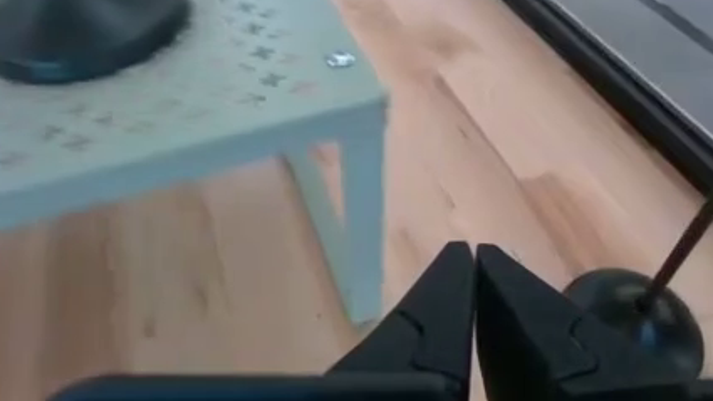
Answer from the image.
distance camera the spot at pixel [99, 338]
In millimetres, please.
277 mm

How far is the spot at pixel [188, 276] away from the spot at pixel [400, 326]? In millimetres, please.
244 mm

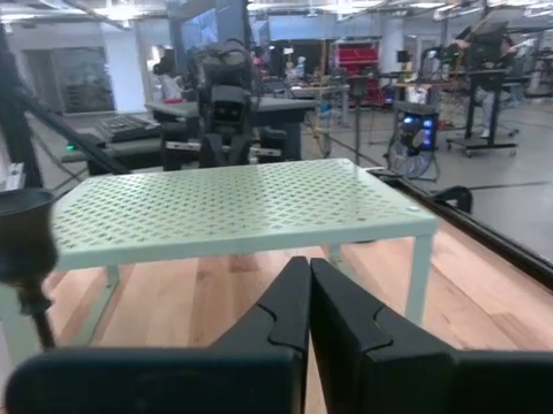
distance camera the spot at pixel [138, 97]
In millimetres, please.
3929 mm

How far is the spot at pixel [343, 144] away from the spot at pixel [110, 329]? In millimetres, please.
4646 mm

